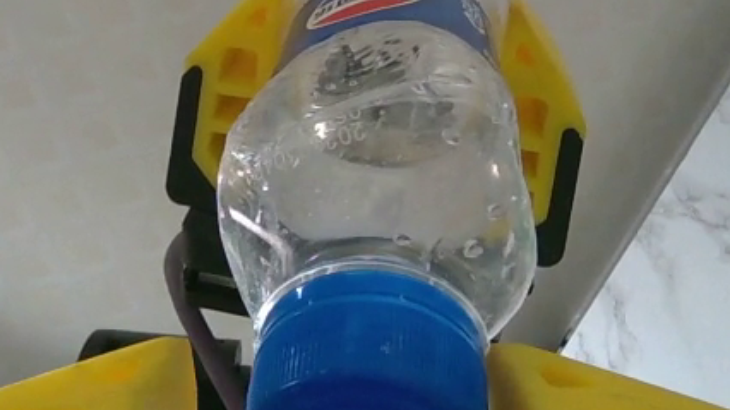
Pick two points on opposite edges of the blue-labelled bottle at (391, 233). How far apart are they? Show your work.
True size ≈ 5.0 cm
Opposite edges: (226, 252), (531, 218)
Size in pixels = √((531 − 226)² + (252 − 218)²) = 307 px
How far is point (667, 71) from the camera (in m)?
0.651
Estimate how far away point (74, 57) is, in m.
0.549
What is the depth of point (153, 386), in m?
0.076
